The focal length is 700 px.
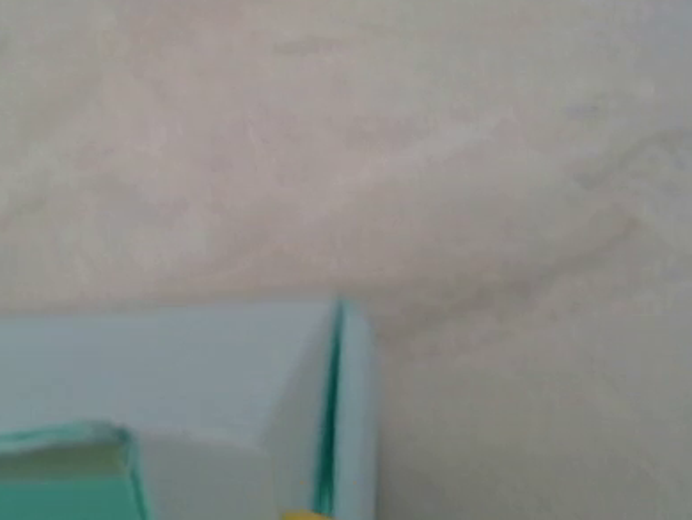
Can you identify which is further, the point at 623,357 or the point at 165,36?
the point at 165,36

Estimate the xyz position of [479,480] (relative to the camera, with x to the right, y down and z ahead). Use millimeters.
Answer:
(33, 56, 179)

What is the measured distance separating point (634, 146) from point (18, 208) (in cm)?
22.9

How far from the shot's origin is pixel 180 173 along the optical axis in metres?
0.268

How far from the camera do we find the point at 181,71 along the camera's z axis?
311 millimetres

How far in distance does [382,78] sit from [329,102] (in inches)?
0.93

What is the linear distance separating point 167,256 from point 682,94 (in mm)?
186

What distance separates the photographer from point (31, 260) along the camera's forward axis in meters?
0.250

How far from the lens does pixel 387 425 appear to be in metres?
0.191

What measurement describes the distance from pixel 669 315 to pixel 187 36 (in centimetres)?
24.0

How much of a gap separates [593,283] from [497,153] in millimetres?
61

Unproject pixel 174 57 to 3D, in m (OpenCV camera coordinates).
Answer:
(-0.080, -0.094, 0.319)

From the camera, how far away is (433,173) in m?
0.248

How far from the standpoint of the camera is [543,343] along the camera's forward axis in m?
0.201

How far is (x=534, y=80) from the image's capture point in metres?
0.271

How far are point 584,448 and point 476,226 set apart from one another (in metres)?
0.079

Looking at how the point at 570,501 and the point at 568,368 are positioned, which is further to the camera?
the point at 568,368

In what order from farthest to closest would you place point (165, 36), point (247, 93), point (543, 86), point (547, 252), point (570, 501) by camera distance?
point (165, 36), point (247, 93), point (543, 86), point (547, 252), point (570, 501)

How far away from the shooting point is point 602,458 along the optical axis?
17.8cm

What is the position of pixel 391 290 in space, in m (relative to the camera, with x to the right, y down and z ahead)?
(0.013, 0.009, 0.220)

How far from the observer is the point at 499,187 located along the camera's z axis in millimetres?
240

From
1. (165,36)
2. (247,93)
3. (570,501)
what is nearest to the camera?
(570,501)
